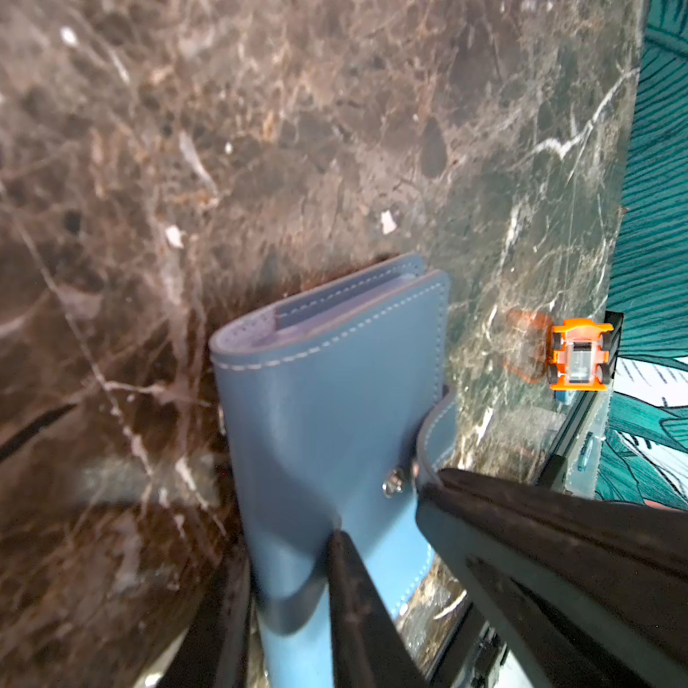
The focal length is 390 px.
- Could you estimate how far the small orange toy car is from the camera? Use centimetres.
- About 24.2 cm.
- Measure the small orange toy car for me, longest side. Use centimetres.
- That's around 4.4 cm.
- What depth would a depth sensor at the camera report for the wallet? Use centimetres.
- Estimated at 8.2 cm.
